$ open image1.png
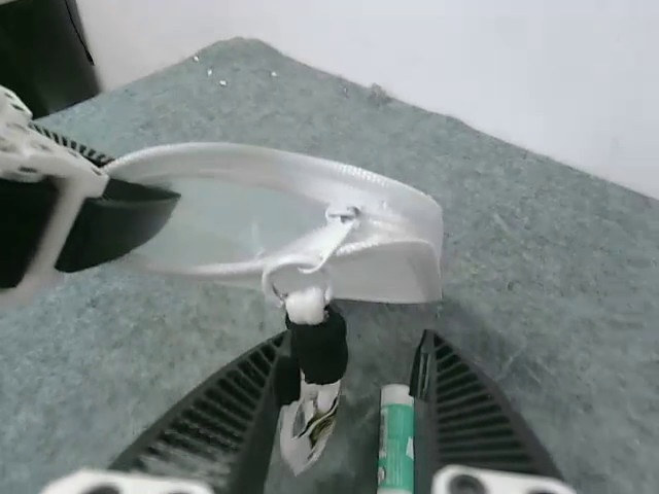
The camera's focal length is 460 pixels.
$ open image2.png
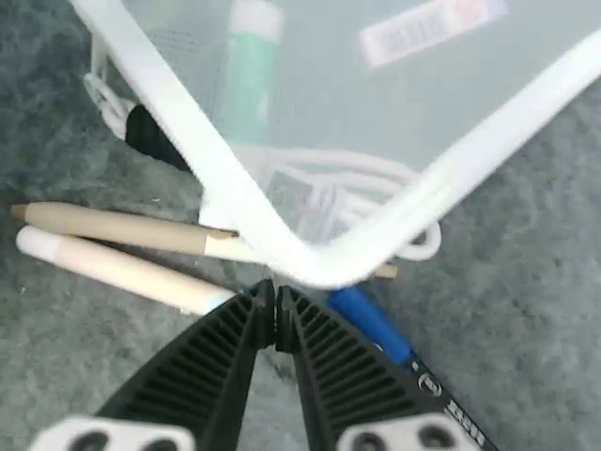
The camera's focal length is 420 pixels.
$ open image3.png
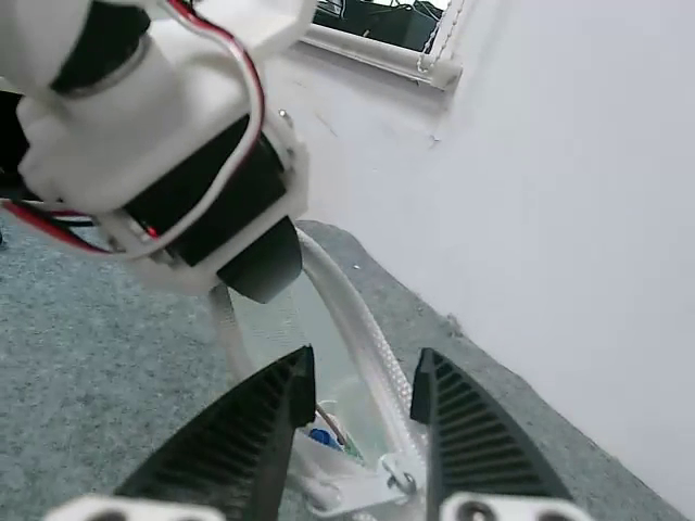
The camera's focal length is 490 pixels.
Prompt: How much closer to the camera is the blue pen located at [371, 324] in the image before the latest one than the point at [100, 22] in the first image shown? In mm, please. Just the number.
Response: 860

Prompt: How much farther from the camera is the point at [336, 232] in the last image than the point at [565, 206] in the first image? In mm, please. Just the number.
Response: 319

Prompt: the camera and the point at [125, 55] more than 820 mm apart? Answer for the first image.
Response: yes

